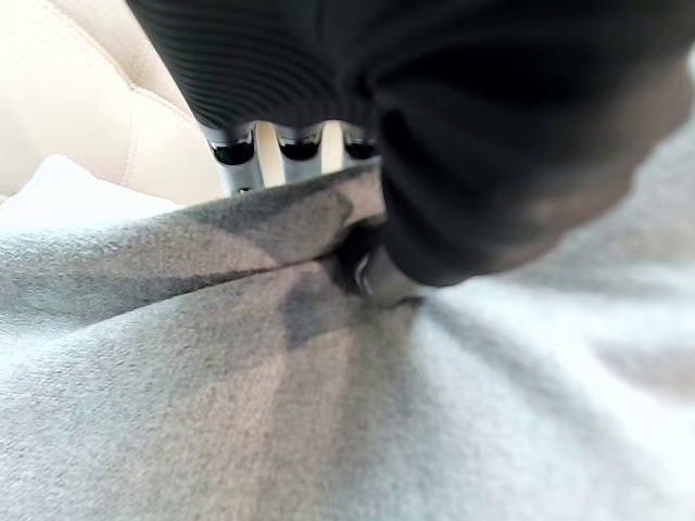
Query: Looking at this photo, what's the depth of pixel (512, 486), in inches? No need to be exact.
Result: approx. 3 inches
Query: Tell me the distance from the viewpoint to pixel (381, 347). (Unit: inches) No need to be exact.
Result: approx. 4 inches
Query: What's the camera depth reading for pixel (277, 345), in inches? No need to be exact.
Result: approx. 4 inches
Query: From the camera, how far is pixel (30, 444), in inches? No need to be exact.
Result: approx. 3 inches
